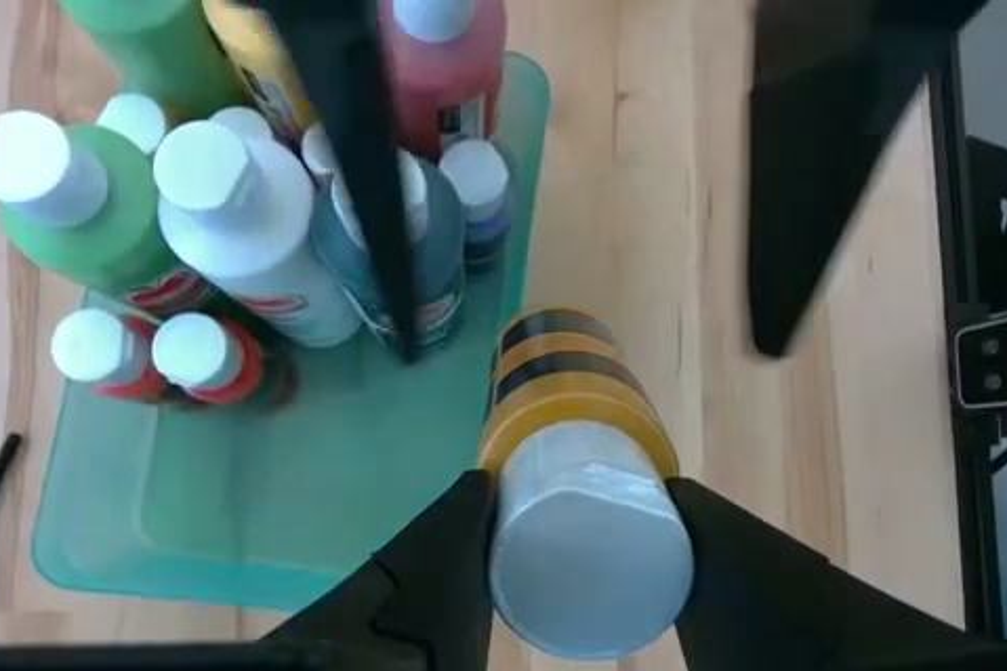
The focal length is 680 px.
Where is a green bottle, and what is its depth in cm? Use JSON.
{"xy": [70, 181], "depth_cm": 19.3}
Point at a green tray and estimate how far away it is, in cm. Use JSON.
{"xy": [213, 505], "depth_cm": 33.8}
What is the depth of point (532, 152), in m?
0.369
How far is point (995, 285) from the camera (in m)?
0.636
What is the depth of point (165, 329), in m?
0.249
